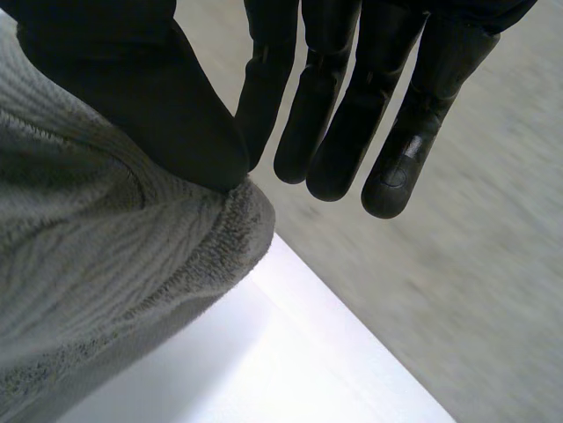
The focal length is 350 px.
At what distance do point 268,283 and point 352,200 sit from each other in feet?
0.664

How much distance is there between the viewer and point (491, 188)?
1.650 feet

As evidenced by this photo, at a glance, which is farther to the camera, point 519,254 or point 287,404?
point 519,254

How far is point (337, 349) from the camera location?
0.477 meters

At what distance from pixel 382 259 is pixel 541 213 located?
232 mm

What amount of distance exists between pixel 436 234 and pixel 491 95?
8.44 inches

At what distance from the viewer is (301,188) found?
601 mm

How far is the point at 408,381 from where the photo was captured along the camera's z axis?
0.550m

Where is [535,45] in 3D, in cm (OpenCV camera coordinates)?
(34.6, -22.0, 46.3)

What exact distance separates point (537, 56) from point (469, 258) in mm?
294

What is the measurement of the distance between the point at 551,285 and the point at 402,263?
0.204 meters

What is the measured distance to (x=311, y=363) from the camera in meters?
0.414

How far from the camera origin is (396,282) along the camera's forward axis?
22.35 inches

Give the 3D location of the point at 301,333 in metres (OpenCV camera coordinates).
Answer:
(0.029, 0.160, 0.444)

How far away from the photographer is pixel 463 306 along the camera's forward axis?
1.766 feet

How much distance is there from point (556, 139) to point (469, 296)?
25.4 cm

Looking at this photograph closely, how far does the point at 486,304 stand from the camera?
0.527 m

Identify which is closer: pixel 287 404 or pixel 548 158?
pixel 287 404

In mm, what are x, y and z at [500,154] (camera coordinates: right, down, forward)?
(320, -77, 493)

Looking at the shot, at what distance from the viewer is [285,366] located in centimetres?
37.8

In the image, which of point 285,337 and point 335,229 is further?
point 335,229
